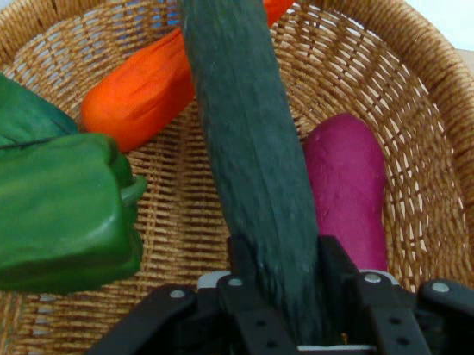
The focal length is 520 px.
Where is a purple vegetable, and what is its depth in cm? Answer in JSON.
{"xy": [349, 181], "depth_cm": 24.9}
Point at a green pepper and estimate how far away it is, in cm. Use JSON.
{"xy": [44, 216], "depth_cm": 23.8}
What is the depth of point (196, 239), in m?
0.29
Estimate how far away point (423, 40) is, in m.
0.26
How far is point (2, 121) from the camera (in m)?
0.27
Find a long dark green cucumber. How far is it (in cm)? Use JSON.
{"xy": [246, 146], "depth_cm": 18.8}
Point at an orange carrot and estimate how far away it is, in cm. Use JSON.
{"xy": [142, 90], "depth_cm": 28.1}
